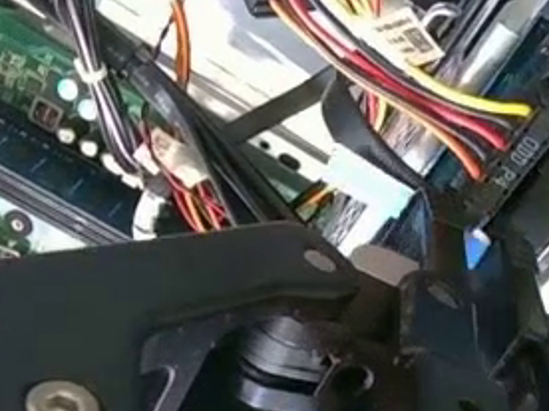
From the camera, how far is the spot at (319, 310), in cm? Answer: About 10.7cm.
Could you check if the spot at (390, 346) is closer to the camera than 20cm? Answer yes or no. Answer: Yes.
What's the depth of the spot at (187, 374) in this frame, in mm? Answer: About 96mm.
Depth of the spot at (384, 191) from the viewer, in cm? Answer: About 15.8cm.
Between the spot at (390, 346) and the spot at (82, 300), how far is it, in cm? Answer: About 4.2cm.
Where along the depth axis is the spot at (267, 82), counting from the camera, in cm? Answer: About 31.9cm.
